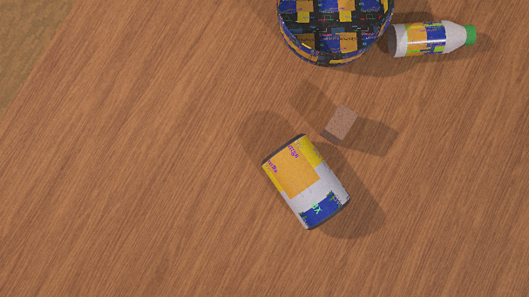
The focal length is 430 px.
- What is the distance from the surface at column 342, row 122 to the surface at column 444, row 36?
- 7.8 inches
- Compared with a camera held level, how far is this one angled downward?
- 85 deg
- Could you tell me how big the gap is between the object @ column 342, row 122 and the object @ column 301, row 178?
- 0.8 inches
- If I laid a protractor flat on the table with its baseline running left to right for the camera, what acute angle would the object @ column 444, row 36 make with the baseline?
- 4 deg
